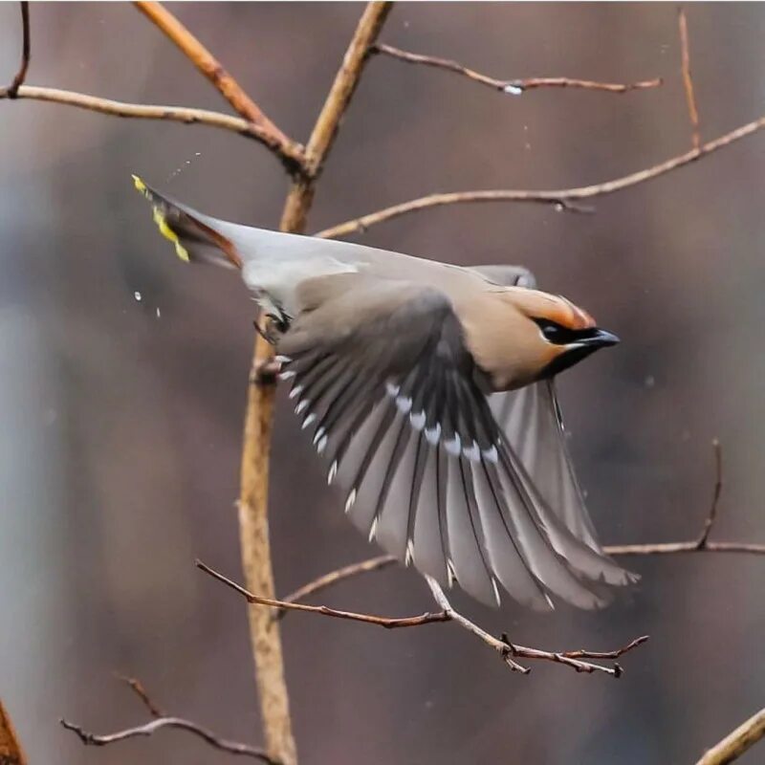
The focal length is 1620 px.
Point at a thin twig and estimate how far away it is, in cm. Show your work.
Location: (513, 83)
Edge pixels: (370, 52), (657, 86)
Span in pixels = √((657 − 370)² + (86 − 52)²) = 289 px
Physical span ≈ 12.0 cm
Distance = focal length × physical span ÷ span in pixels = 1620 × 12.0 ÷ 289 = 67.3 cm
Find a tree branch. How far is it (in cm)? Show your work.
Location: (445, 614)
Edge pixels: (196, 564), (621, 667)
Span in pixels = √((621 − 196)² + (667 − 564)²) = 437 px
Physical span ≈ 14.2 cm
Distance = focal length × physical span ÷ span in pixels = 1620 × 14.2 ÷ 437 = 52.6 cm
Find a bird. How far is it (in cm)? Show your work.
Location: (427, 402)
Edge pixels: (133, 176), (611, 597)
Span in pixels = √((611 − 133)² + (597 − 176)²) = 637 px
Physical span ≈ 24.7 cm
Distance = focal length × physical span ÷ span in pixels = 1620 × 24.7 ÷ 637 = 62.8 cm
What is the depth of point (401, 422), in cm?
62.7
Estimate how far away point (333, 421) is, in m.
0.618
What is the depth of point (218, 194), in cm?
82.8
